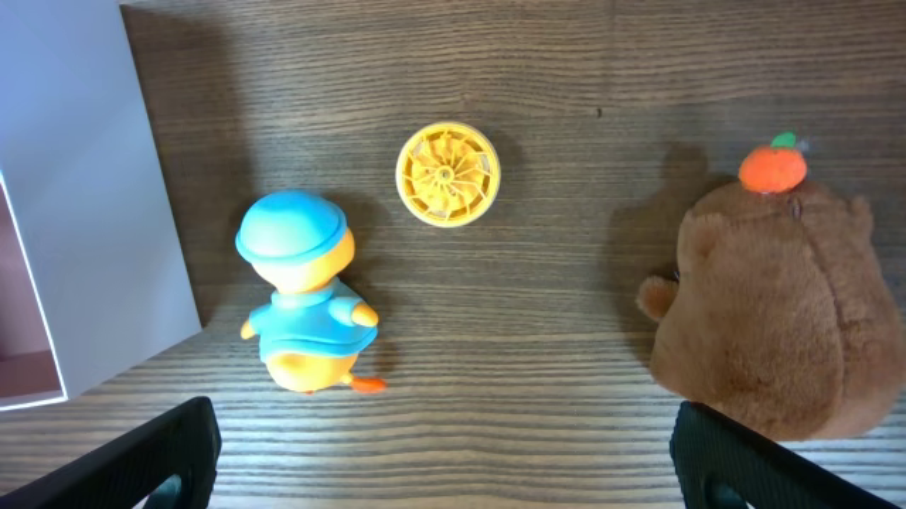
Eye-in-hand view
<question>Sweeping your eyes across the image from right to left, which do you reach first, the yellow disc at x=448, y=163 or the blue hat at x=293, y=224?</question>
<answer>the yellow disc</answer>
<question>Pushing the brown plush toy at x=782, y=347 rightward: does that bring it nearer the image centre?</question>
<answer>no</answer>
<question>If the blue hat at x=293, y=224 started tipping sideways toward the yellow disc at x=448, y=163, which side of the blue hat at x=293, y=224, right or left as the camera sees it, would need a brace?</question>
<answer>right</answer>
